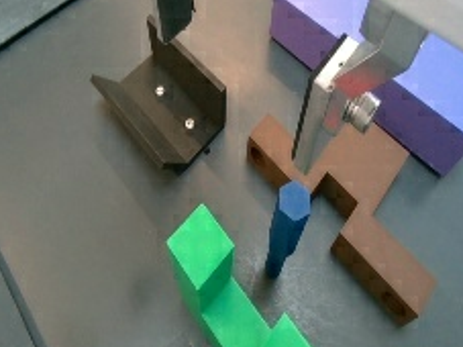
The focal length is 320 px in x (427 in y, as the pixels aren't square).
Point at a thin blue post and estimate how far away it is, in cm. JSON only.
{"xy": [292, 213], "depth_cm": 20.1}
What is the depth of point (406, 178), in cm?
32.4
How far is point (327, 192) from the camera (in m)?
0.311
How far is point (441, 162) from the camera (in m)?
0.312
